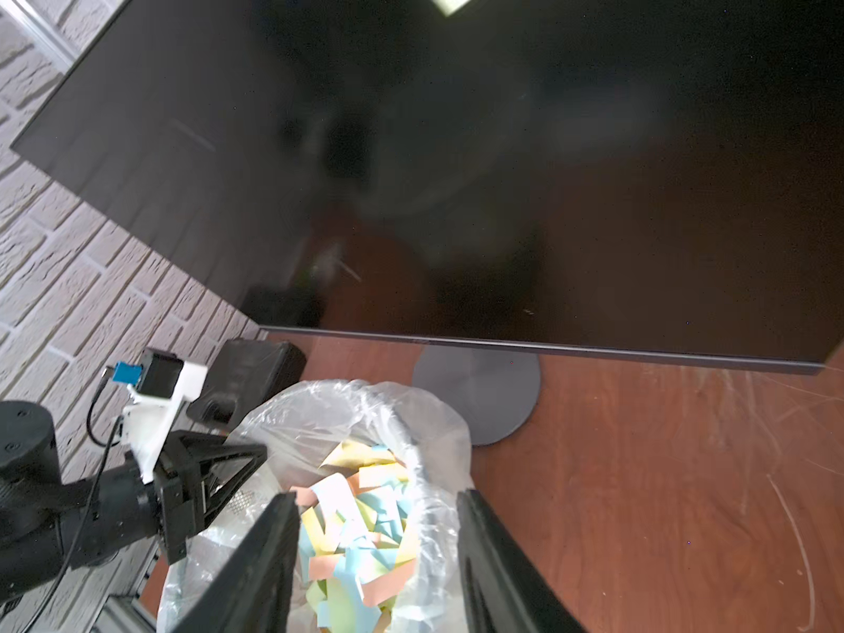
Input: how much distance between gripper fingers and the pale yellow sticky note at x=351, y=456
Output: 31.0 centimeters
